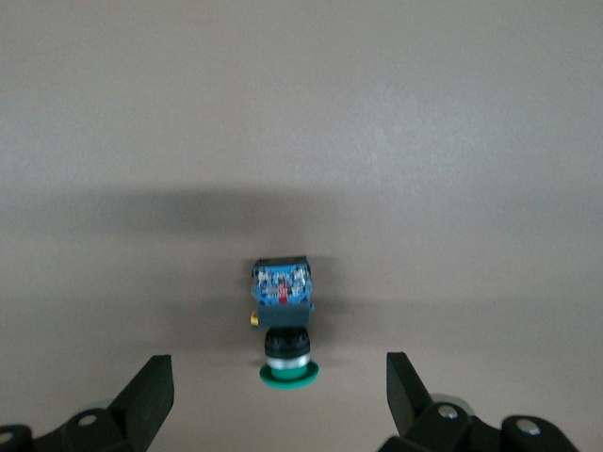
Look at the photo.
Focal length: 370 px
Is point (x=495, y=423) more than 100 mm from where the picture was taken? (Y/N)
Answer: Y
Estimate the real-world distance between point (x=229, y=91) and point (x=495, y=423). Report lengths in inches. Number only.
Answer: 11.2
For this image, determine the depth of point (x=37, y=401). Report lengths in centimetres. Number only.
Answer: 25.4
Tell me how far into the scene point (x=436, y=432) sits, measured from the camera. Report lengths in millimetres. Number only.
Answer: 95
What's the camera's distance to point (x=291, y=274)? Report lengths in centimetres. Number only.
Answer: 21.1
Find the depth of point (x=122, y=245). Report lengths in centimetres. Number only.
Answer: 23.8
